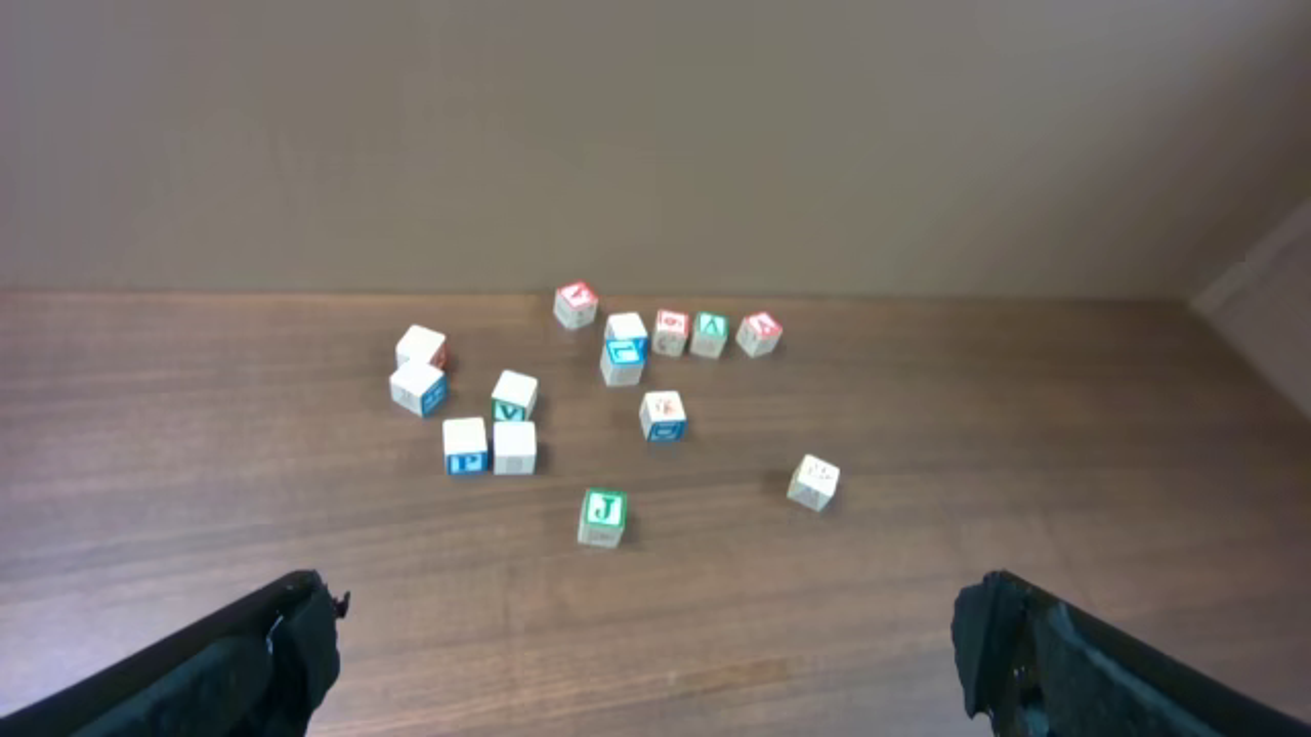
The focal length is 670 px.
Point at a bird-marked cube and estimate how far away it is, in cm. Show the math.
Pixel: (603, 514)
Opposite edges: (599, 546), (607, 489)
Size in pixels = sqrt((607 - 599)**2 + (546 - 489)**2) = 58 px
True size ~ 4.2 cm
Depth = focal length * true size / size in pixels = 670 * 4.2 / 58 = 48.5 cm
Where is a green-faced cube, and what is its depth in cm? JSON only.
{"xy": [711, 324], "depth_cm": 63.5}
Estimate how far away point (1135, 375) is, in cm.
78.4
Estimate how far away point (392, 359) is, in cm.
56.5
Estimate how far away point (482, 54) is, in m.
0.475
